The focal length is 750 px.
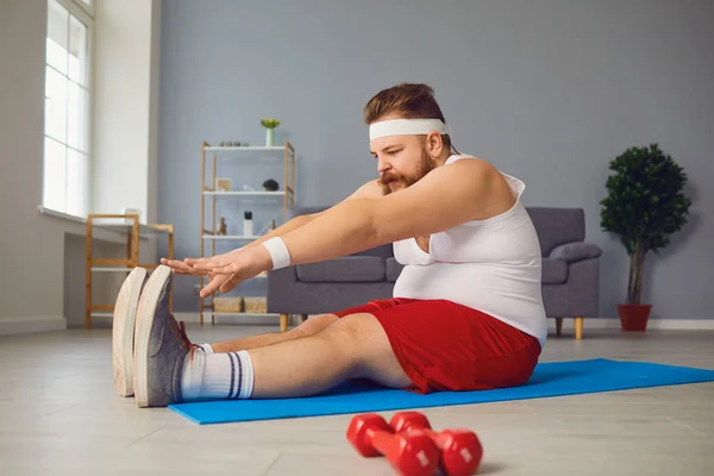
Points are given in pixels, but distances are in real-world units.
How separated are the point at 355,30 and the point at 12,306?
3.73 m

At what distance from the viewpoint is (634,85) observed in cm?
662

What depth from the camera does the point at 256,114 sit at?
22.0 ft

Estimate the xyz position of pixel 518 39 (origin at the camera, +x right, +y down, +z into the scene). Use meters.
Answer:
(1.43, -1.76, 6.64)

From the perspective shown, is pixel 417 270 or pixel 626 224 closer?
pixel 417 270

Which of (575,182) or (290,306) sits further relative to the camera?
(575,182)

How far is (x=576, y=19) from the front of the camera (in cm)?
664

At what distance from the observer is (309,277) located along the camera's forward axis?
4918mm

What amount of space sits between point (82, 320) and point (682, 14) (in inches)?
227

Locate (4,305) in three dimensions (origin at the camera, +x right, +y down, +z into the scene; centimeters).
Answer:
(-213, 41, 453)

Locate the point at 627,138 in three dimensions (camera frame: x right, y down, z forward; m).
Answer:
(2.37, -0.87, 6.57)

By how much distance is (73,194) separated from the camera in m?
6.05

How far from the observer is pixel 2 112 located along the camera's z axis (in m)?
4.57

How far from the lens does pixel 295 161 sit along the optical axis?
6664mm

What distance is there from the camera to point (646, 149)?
241 inches

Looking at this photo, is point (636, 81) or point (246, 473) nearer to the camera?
point (246, 473)

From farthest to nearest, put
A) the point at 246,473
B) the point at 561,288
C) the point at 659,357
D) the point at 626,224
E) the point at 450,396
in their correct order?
1. the point at 626,224
2. the point at 561,288
3. the point at 659,357
4. the point at 450,396
5. the point at 246,473

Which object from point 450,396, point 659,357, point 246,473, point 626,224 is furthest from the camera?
point 626,224

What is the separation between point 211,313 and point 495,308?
191 inches

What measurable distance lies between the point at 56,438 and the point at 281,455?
0.44 metres

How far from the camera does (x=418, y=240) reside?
195 cm

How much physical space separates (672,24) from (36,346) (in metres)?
5.81

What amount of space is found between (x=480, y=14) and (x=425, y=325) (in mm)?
5517
